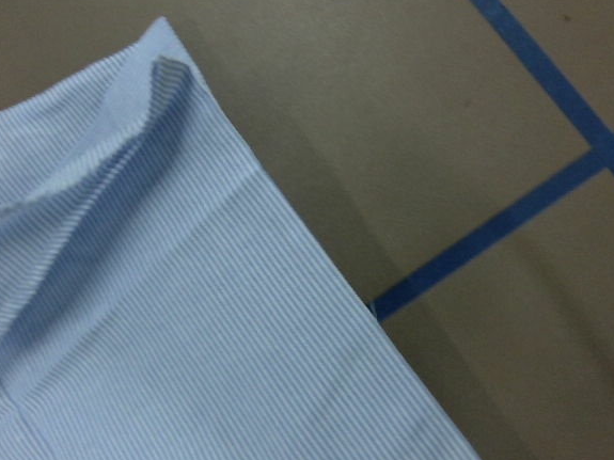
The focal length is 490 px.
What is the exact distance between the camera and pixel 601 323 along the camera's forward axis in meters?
0.209

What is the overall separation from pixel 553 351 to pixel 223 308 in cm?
14.3

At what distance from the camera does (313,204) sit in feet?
0.752

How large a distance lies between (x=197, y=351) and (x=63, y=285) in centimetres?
7.4

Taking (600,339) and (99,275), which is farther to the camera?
(99,275)

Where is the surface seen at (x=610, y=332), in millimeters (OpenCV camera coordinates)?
(127, 43, 208)

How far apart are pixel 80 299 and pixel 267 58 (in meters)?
0.147

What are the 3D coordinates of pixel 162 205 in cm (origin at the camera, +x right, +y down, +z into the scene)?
(-6.8, -1.2, 23.1)

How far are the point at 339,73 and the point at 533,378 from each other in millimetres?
160

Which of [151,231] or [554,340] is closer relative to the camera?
[554,340]

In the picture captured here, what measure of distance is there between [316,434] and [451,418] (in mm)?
58

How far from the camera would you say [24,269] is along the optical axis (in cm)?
23.6

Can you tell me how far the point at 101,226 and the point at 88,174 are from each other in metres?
0.025

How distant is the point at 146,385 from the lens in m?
0.227

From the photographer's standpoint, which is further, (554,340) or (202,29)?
(202,29)

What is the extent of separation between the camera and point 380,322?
8.66 inches

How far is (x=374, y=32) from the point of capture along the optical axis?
0.753ft

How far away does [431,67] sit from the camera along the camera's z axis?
0.737 ft

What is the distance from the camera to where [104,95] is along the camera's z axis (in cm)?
23.9

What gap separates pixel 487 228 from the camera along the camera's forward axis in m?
0.217

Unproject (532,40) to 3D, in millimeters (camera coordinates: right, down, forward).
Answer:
(100, -84, 219)
